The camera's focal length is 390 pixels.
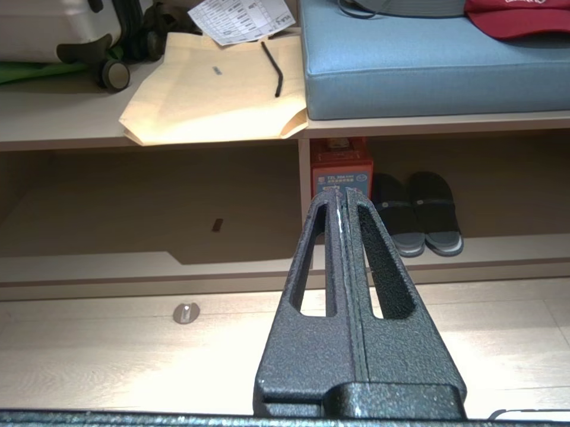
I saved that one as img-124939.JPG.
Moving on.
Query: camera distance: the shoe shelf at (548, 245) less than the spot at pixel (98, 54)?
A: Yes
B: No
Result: B
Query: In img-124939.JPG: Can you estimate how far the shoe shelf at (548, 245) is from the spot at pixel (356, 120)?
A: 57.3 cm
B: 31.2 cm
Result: A
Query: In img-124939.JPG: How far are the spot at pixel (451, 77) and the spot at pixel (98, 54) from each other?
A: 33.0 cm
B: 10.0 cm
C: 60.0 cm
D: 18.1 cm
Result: C
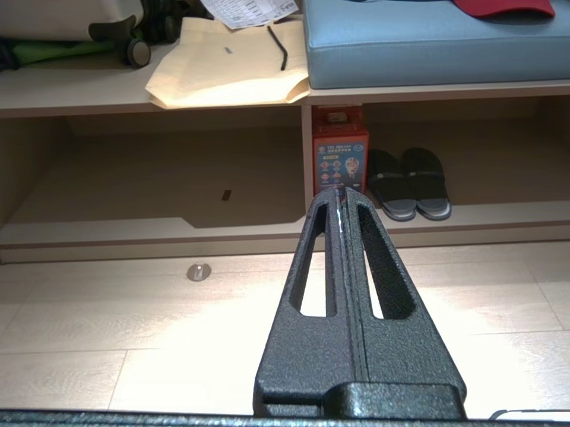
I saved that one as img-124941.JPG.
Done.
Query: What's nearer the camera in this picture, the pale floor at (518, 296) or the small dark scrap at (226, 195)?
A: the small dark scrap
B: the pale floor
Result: B
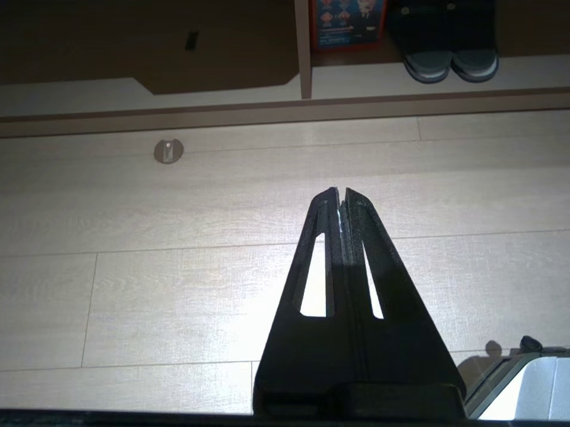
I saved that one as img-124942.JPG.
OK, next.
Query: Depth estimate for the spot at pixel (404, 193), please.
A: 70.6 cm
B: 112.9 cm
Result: A
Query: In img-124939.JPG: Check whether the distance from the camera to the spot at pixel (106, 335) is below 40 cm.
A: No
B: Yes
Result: A
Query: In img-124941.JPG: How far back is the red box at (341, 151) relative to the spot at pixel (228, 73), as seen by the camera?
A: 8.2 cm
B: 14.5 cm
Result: B
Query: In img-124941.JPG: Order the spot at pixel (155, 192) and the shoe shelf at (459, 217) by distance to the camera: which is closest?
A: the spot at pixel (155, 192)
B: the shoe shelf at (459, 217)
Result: B
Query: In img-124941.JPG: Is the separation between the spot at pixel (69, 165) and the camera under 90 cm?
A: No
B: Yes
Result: A
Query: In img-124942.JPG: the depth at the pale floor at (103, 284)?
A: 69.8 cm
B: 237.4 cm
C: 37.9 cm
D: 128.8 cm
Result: A
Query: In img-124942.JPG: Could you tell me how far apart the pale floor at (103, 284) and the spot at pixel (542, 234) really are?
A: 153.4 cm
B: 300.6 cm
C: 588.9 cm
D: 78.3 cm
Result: D
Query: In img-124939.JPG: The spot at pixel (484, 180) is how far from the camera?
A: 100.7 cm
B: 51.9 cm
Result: A
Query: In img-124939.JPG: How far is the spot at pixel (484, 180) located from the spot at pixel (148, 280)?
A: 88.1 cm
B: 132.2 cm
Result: A
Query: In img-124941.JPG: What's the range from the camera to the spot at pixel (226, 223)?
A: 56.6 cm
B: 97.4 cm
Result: B
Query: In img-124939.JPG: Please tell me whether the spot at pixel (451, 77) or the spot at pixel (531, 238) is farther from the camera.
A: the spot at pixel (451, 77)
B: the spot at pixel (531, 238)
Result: B
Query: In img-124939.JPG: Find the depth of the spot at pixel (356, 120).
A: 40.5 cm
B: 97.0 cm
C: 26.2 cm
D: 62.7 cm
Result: D
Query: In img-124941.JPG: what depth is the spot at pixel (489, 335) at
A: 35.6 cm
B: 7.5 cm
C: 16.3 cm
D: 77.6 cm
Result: D
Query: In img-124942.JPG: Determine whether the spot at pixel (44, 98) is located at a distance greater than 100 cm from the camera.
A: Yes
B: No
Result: B
